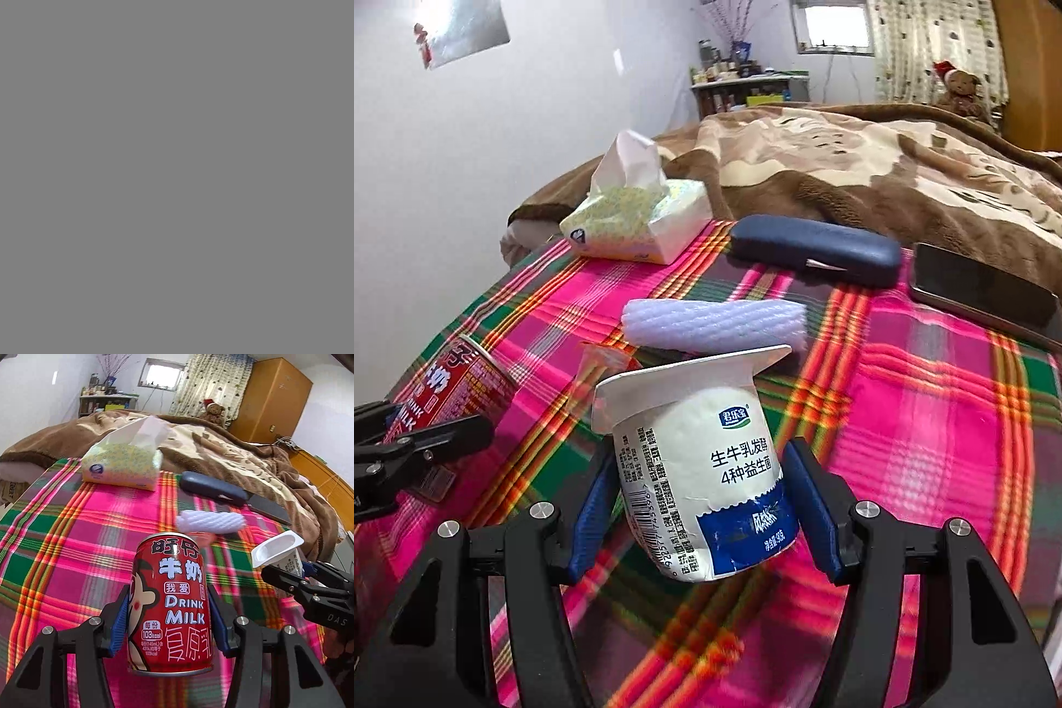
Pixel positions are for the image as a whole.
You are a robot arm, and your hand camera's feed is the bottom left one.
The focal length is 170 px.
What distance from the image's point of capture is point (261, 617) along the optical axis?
0.168 m

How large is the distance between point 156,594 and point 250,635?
0.178 feet

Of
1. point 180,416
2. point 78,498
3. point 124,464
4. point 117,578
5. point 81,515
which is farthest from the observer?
point 180,416

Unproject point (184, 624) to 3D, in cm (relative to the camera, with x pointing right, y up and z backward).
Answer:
(0.5, -4.8, -7.6)

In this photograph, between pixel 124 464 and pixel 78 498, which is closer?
pixel 78 498

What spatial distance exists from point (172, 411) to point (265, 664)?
2.640 m

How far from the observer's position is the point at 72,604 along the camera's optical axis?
12.2 cm

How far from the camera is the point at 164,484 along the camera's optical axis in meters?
0.315

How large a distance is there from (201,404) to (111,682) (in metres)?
2.709

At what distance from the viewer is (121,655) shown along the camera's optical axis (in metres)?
0.106

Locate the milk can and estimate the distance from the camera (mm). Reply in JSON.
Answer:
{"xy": [171, 606], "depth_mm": 81}

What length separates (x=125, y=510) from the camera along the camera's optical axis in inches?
9.13

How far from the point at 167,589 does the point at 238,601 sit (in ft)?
0.429

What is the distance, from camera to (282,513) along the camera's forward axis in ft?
1.263

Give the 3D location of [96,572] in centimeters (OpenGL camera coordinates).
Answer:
(-8.2, -4.1, -15.3)

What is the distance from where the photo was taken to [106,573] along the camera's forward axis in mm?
156

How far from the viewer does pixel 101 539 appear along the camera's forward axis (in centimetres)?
18.4

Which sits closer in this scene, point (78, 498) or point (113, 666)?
point (113, 666)
